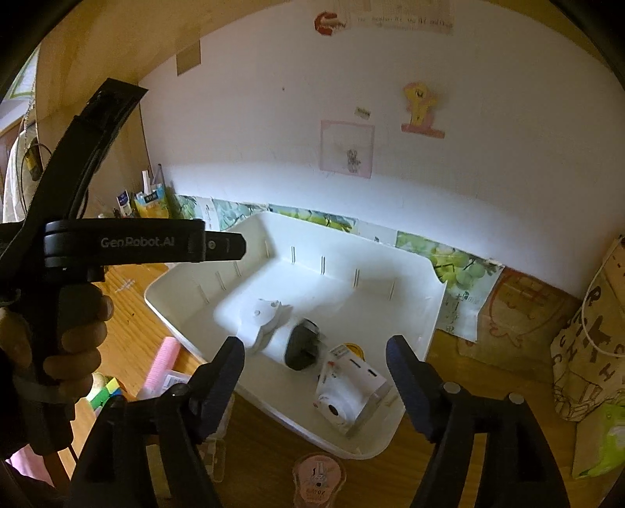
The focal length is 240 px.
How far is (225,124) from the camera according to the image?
0.33 metres

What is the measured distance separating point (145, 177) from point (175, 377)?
471mm

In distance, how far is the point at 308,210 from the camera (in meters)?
0.36

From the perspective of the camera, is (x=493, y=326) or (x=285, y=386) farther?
(x=493, y=326)

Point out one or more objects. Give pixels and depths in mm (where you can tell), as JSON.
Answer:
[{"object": "green tissue pack", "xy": [602, 442]}, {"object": "pink roll", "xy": [162, 364], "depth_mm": 240}, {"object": "adapter", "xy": [301, 348], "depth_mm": 264}, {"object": "coloured cube", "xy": [106, 391]}]

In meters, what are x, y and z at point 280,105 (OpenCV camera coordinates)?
(-0.050, -0.237, 0.270)

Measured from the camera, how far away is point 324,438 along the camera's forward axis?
19.9 centimetres

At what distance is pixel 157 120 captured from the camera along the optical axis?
1.261 ft

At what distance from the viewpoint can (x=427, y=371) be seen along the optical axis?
0.08 meters

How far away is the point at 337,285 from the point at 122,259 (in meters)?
0.32

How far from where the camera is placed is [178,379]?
8.56 inches

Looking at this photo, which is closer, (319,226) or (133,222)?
(133,222)

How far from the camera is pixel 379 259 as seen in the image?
0.32 metres

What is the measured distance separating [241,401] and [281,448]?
71 millimetres

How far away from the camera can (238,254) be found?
0.515 feet

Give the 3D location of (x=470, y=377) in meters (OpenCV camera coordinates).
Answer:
(0.194, 0.128, 0.239)

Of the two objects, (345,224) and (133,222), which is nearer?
(133,222)

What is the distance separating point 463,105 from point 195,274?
403mm
